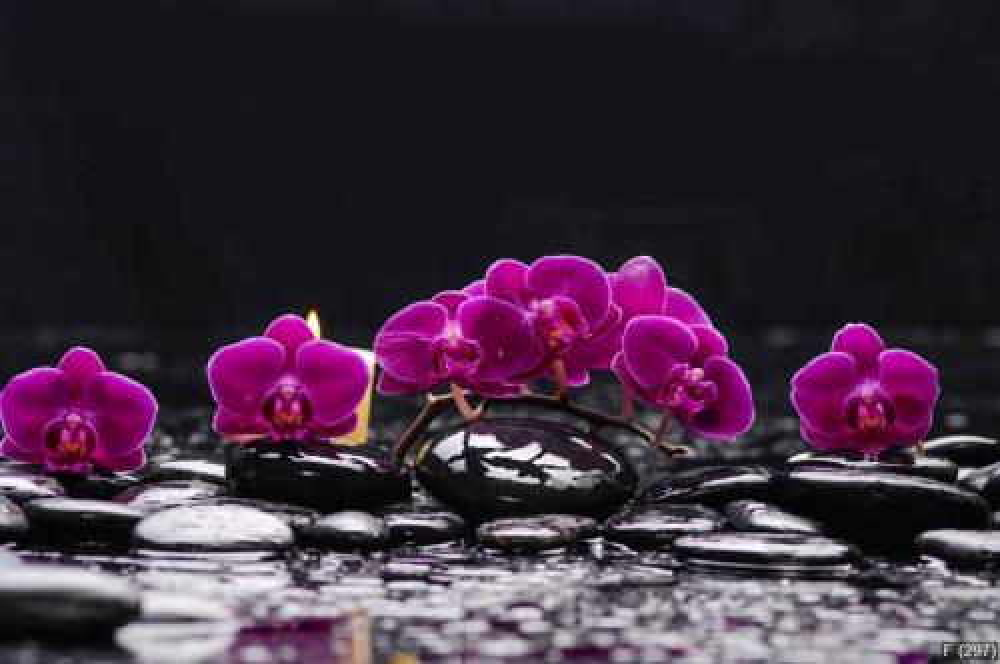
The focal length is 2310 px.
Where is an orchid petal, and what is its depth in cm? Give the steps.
Position in the image: (333, 379)
Edges: (319, 343), (347, 417)
Apparent span = sqrt((347 - 319)^2 + (417 - 343)^2) = 79 px
True span: about 3.5 cm
Depth = focal length * true span / apparent span = 2310 * 3.5 / 79 = 102.3 cm
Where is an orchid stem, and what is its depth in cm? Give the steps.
Position in the image: (529, 401)
Edges: (419, 415), (669, 423)
Apparent span = sqrt((669 - 419)^2 + (423 - 415)^2) = 250 px
True span: about 11.2 cm
Depth = focal length * true span / apparent span = 2310 * 11.2 / 250 = 103.5 cm
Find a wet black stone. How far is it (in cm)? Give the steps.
Position in the image: (525, 471)
Edges: (417, 465), (637, 479)
Apparent span = sqrt((637 - 417)^2 + (479 - 465)^2) = 220 px
True span: about 9.4 cm
Depth = focal length * true span / apparent span = 2310 * 9.4 / 220 = 98.7 cm
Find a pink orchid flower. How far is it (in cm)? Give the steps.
Position in the image: (457, 345)
Edges: (375, 351), (537, 341)
Apparent span = sqrt((537 - 375)^2 + (351 - 341)^2) = 162 px
True span: about 7.1 cm
Depth = focal length * true span / apparent span = 2310 * 7.1 / 162 = 101.2 cm
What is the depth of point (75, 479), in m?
1.028
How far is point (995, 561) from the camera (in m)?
0.916
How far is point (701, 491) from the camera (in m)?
1.007
